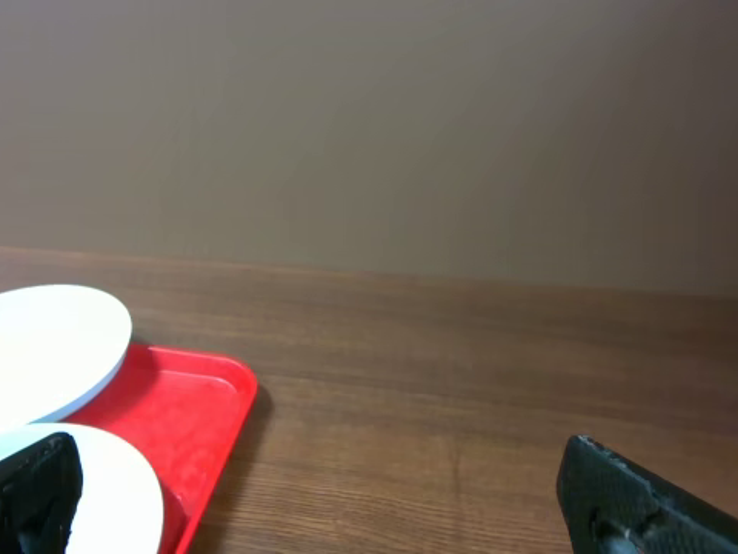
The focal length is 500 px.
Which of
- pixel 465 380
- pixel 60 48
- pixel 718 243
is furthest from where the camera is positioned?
pixel 718 243

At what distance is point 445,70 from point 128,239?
43.5cm

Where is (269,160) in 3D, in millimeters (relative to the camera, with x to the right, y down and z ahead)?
(-116, -135, 573)

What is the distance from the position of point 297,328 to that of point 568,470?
16.32 inches

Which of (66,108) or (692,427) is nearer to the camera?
(692,427)

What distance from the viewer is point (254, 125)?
55.6 cm

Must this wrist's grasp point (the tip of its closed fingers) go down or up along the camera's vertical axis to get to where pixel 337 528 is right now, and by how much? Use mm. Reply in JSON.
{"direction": "down", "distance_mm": 114}

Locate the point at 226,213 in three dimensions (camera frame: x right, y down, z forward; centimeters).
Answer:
(-17.6, -7.9, 60.1)

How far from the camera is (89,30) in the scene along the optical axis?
517 millimetres

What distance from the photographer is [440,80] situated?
0.530 metres

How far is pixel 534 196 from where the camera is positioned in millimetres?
578

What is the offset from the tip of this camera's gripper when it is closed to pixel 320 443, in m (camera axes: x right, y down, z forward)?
(-0.025, 0.084, 0.260)

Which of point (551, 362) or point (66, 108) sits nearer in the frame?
point (551, 362)

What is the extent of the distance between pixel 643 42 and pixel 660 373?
318mm

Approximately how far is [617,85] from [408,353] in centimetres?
34.5

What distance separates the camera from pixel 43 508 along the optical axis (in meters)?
0.077

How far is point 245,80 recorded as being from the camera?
1.757 ft

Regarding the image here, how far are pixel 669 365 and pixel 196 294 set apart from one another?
47.8 cm

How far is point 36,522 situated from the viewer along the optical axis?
0.076 meters

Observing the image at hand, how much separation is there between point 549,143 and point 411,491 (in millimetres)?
399

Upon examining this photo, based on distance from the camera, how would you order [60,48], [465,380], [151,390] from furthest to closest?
[60,48] > [465,380] > [151,390]

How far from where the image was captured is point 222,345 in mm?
456

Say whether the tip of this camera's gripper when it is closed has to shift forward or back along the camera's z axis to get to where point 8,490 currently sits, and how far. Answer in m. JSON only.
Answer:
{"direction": "back", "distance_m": 0.026}

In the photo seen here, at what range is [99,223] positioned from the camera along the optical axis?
0.615m

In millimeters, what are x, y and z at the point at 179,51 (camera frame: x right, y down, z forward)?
(-208, -247, 525)

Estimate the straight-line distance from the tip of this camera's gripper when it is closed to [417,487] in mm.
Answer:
257

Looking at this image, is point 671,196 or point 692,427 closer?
point 692,427
